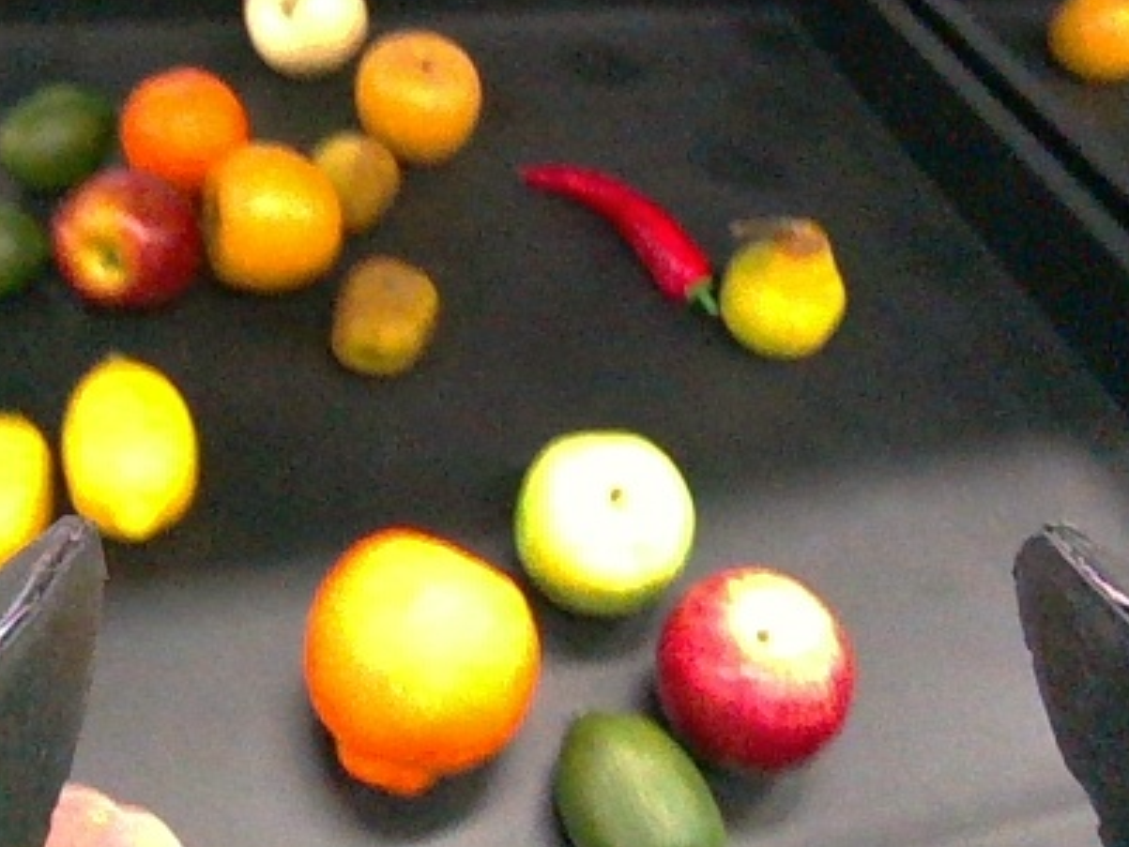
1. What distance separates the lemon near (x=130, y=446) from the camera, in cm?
It's 52.2 centimetres away.
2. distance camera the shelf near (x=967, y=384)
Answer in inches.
It's roughly 27.2 inches from the lens.
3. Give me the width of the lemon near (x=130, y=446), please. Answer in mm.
Probably around 64 millimetres.
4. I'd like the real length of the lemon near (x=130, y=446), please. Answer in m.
around 0.092 metres
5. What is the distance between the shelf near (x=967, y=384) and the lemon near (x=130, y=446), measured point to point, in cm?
Roughly 49.7 centimetres in a straight line.
